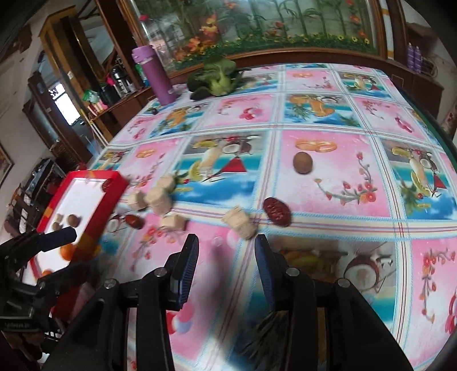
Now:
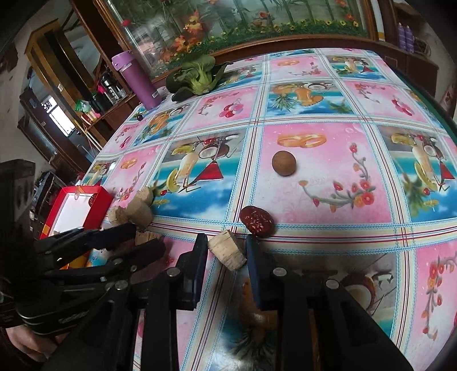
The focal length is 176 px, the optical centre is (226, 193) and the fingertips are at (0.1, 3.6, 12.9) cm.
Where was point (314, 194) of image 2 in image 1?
[327, 190]
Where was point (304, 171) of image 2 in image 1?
[318, 171]
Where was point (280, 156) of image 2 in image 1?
[300, 157]
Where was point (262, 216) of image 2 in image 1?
[281, 207]
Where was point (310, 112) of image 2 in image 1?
[323, 122]
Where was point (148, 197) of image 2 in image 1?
[171, 184]
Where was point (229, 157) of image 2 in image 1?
[252, 154]
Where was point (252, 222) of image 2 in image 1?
[273, 211]
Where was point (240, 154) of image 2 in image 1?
[262, 152]
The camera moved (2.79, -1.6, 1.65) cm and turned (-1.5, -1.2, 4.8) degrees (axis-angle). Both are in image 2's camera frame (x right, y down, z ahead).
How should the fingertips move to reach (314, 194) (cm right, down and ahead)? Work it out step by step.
Same point in image 1: (327, 190)
Lens distortion: too large to triangulate
Depth by eye ~ 13.1 cm
Right of the camera ~ 7.1 cm
Down from the camera ~ 0.1 cm
Offset = (right, down, depth) - fingertips = (7.1, 0.1, 13.1) - (0.1, 3.6, 12.9) = (7.0, -3.5, 0.2) cm
Between the fingers? no
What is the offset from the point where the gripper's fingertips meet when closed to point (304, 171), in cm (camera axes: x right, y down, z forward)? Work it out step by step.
Same point in image 1: (318, 171)
Lens distortion: too large to triangulate
Depth by eye ~ 14.8 cm
Right of the camera ~ 7.1 cm
Down from the camera ~ -2.0 cm
Offset = (right, down, depth) - fingertips = (7.1, -2.0, 14.8) - (0.1, 3.6, 12.9) = (7.0, -5.6, 1.9) cm
Between the fingers? no
